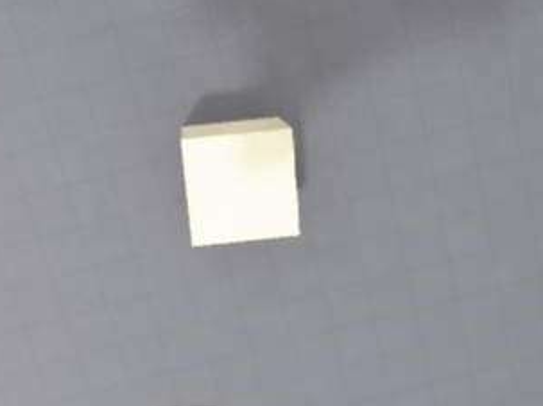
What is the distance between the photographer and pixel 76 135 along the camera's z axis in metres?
0.228

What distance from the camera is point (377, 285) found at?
253 mm

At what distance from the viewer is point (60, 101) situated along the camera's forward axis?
0.739 feet

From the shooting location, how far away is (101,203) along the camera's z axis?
23.4 cm

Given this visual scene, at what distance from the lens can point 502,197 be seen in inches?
9.87

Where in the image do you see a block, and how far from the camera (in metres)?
(241, 181), 0.206 metres

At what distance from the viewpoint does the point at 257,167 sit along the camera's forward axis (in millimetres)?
205

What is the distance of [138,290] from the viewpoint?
0.796ft
